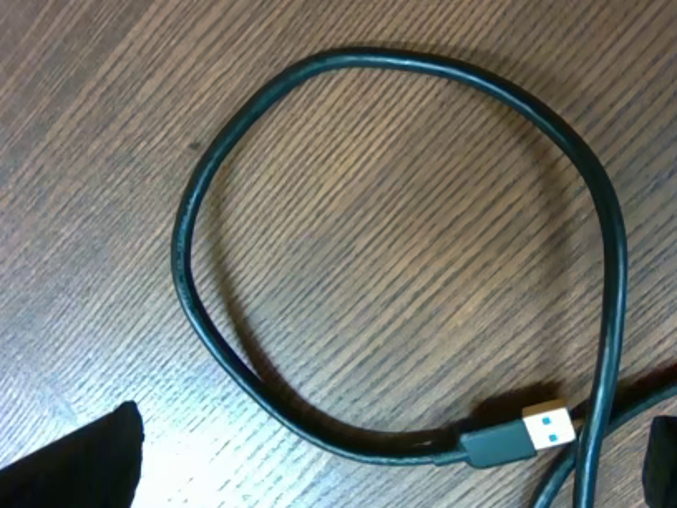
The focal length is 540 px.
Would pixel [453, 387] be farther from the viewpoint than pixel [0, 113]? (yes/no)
No

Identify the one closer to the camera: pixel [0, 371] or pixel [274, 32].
Pixel [274, 32]

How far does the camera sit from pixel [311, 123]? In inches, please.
About 6.3 in

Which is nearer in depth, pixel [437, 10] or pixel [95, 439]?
Pixel [95, 439]

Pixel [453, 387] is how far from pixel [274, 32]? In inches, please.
About 4.6 in

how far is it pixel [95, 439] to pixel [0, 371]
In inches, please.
About 5.5 in

